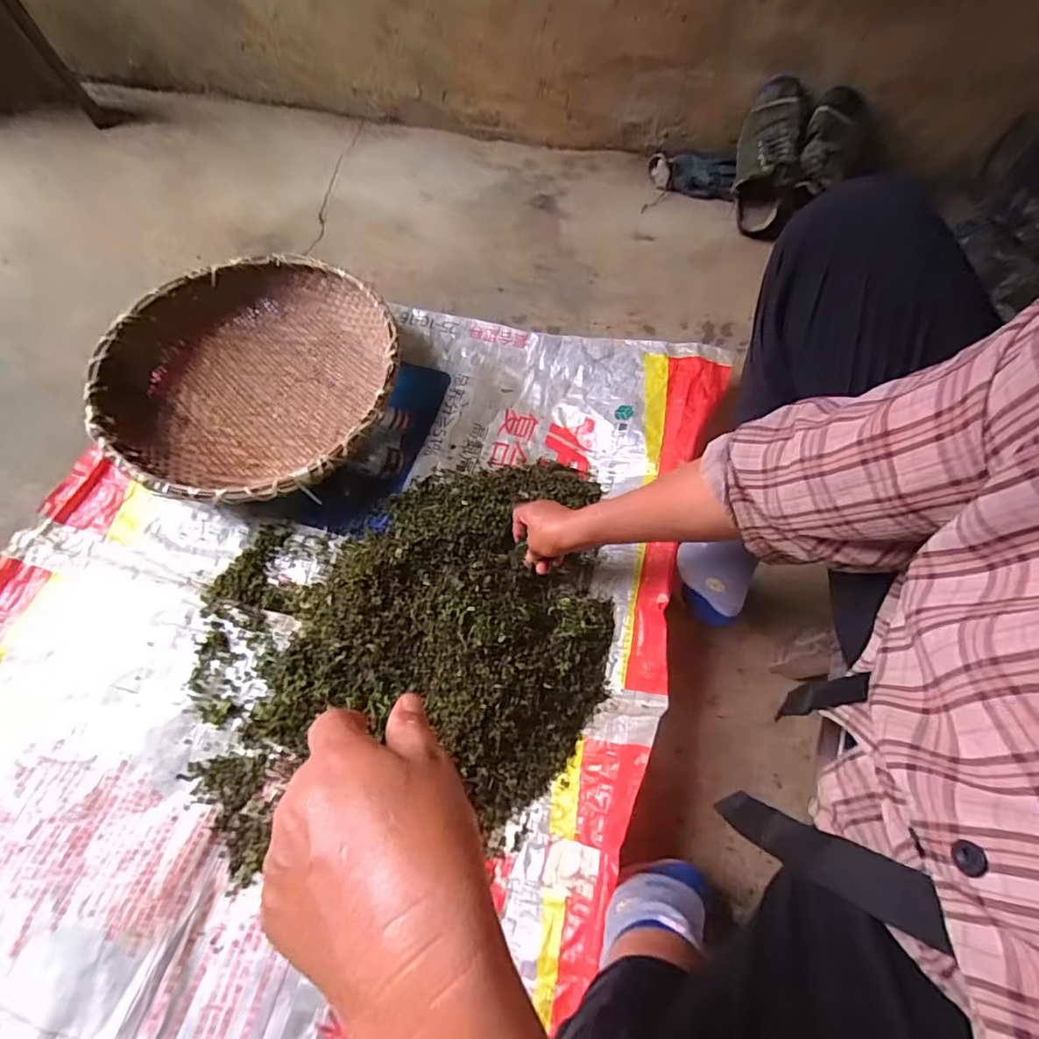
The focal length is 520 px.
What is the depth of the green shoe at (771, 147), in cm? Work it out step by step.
Opposite edges: (784, 75), (751, 238)
True size across the view ≈ 30.7 cm
Size in the image = √((784 − 751)² + (238 − 75)²) = 166 px
Depth = focal length × true size ÷ size in the image = 520 × 30.7 ÷ 166 = 96.2 cm
